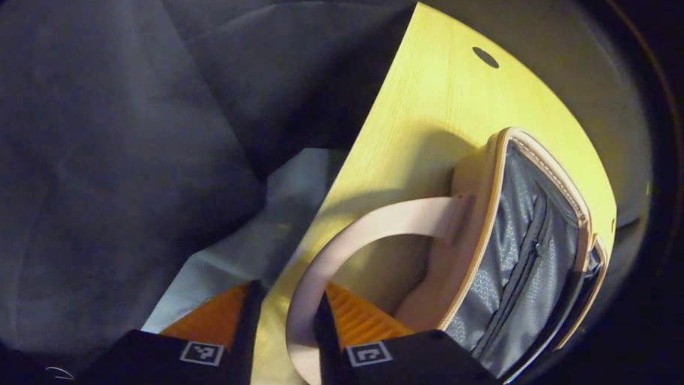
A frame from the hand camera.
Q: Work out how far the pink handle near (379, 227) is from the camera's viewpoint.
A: About 5.1 inches
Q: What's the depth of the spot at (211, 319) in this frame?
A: About 3.4 inches
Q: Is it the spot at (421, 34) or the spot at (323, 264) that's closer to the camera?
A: The spot at (323, 264)
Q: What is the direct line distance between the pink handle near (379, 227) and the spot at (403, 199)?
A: About 2.6 inches
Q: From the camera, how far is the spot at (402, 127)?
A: About 8.2 inches
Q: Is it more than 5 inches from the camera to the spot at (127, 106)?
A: Yep
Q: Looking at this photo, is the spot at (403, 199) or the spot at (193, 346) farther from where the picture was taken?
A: The spot at (403, 199)
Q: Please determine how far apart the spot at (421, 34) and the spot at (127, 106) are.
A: About 16.6 inches
